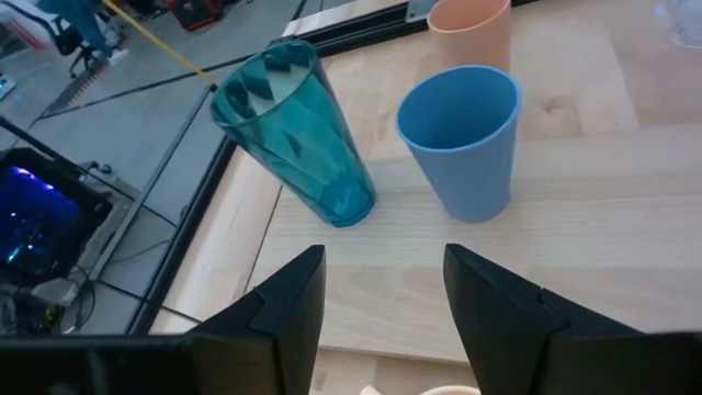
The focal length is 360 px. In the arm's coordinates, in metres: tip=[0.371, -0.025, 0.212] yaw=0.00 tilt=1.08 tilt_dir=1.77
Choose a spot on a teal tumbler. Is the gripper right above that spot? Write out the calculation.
Teal tumbler: pixel (276, 111)
Going straight down, the gripper lands at: (461, 386)
Offset right in the image ≈ -0.071 m
Offset up in the image ≈ 0.134 m
Image right, in the arm's axes = (cos(yaw), sin(yaw)) = (cos(0.00), sin(0.00)) = (1.000, 0.000)
Image up, in the arm's axes = (-sin(yaw), cos(yaw)) = (0.000, 1.000)
Move = offset right × image right + offset up × image up = -0.071 × (1.000, 0.000) + 0.134 × (0.000, 1.000) = (-0.071, 0.134) m
Target = tip + move = (0.371, -0.025) + (-0.071, 0.134) = (0.300, 0.109) m
Length of the move = √((-0.071)² + 0.134²) = 0.152 m
Lined up (within 0.02 m)? 0.152 ≥ 0.02, so no
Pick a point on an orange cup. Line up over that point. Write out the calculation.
Orange cup: pixel (476, 34)
Going straight down, the gripper lands at: (461, 386)
Offset right in the image ≈ 0.075 m
Offset up in the image ≈ 0.267 m
Image right, in the arm's axes = (cos(yaw), sin(yaw)) = (cos(0.00), sin(0.00)) = (1.000, 0.000)
Image up, in the arm's axes = (-sin(yaw), cos(yaw)) = (0.000, 1.000)
Move = offset right × image right + offset up × image up = 0.075 × (1.000, 0.000) + 0.267 × (0.000, 1.000) = (0.075, 0.267) m
Target = tip + move = (0.371, -0.025) + (0.075, 0.267) = (0.446, 0.242) m
Length of the move = √(0.075² + 0.267²) = 0.277 m
Already lined up (within 0.02 m)? 0.277 ≥ 0.02, so no
